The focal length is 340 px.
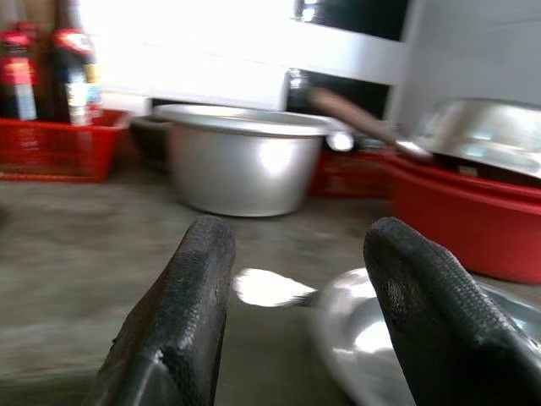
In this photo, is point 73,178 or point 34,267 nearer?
point 34,267

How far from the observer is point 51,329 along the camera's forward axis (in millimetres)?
213

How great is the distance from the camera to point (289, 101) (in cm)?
75.6

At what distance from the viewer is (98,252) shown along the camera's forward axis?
1.012 ft

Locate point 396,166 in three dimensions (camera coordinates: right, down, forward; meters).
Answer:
(0.151, -0.039, 0.412)

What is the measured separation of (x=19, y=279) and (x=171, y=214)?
0.588 feet

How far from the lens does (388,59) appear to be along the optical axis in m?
0.803

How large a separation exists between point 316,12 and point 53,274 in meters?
0.689

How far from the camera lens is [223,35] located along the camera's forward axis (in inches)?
26.65

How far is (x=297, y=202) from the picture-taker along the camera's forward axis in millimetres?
465

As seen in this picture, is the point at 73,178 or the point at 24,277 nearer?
the point at 24,277

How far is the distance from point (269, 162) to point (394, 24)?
59.6cm

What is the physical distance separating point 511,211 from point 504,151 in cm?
6.7

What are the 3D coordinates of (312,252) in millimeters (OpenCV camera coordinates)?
(45, 58, 370)

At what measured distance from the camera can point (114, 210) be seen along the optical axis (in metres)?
0.406

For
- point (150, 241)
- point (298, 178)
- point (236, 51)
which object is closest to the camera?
point (150, 241)

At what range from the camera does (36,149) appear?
0.446 m

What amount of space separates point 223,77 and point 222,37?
0.244ft

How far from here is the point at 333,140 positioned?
0.469m

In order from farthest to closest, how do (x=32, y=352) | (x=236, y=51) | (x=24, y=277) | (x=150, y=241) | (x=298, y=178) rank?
(x=236, y=51) > (x=298, y=178) > (x=150, y=241) > (x=24, y=277) > (x=32, y=352)

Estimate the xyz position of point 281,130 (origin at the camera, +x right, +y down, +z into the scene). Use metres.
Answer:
(0.013, -0.074, 0.376)

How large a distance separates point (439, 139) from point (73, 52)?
473 mm
